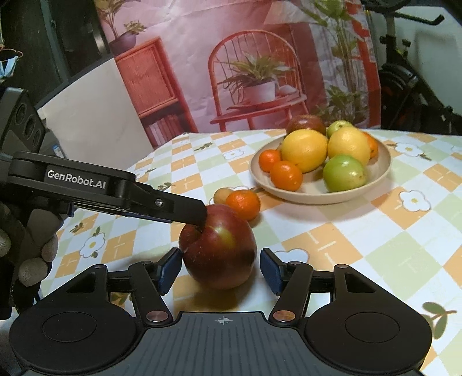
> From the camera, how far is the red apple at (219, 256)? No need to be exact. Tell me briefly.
Maybe 5 in.
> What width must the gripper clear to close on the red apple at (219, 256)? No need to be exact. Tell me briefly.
Probably around 2 in.
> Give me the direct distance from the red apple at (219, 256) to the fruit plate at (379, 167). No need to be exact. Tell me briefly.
approx 9 in
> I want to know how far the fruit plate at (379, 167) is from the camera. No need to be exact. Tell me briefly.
About 9 in from the camera.
